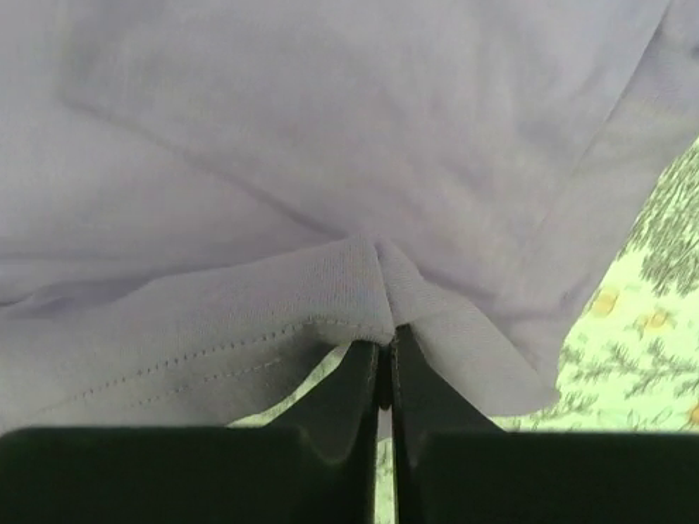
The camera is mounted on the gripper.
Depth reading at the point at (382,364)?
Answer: The point at (382,364) sits 11.6 cm from the camera.
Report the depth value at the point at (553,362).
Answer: The picture puts the point at (553,362) at a depth of 25.4 cm.
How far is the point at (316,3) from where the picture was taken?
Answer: The z-distance from the camera to the point at (316,3) is 19.6 cm.
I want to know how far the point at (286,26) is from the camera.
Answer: Looking through the camera, the point at (286,26) is about 19.9 cm away.
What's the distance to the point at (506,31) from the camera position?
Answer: The z-distance from the camera to the point at (506,31) is 20.0 cm.
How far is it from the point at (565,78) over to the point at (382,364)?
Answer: The point at (565,78) and the point at (382,364) sit about 15.0 cm from each other.
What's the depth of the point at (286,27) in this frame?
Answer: The z-distance from the camera to the point at (286,27) is 19.9 cm.
